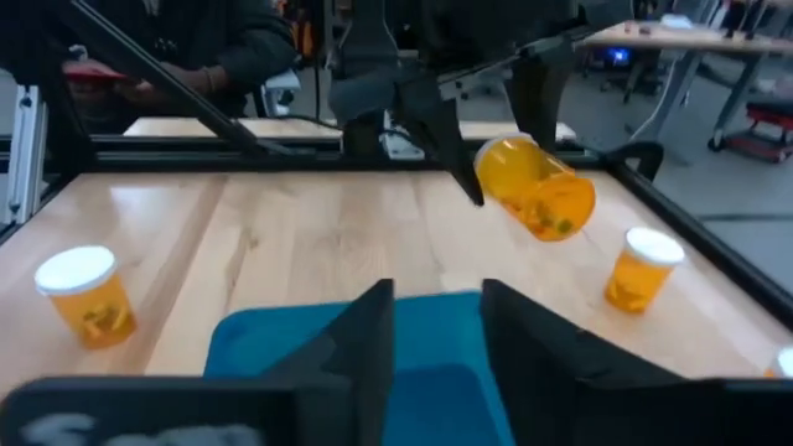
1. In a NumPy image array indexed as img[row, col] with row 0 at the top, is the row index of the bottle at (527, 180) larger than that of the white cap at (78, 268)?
No.
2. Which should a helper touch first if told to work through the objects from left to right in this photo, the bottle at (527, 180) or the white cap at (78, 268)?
The white cap.
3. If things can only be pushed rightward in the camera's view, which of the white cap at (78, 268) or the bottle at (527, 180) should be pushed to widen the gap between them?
The bottle.
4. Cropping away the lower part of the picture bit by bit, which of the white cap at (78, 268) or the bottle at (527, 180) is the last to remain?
The bottle.
